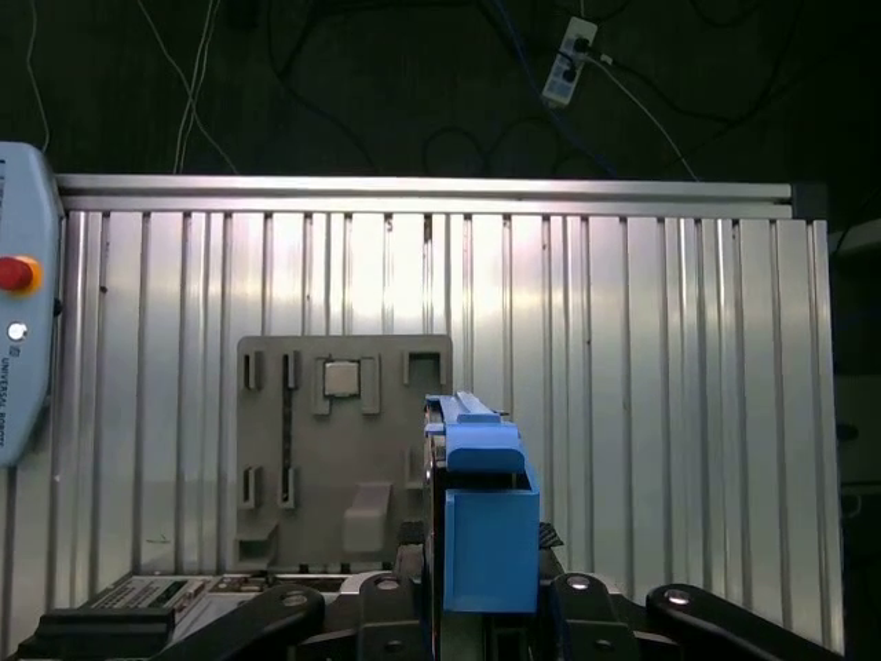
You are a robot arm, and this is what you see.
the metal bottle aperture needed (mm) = Not in view.
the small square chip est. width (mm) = 32
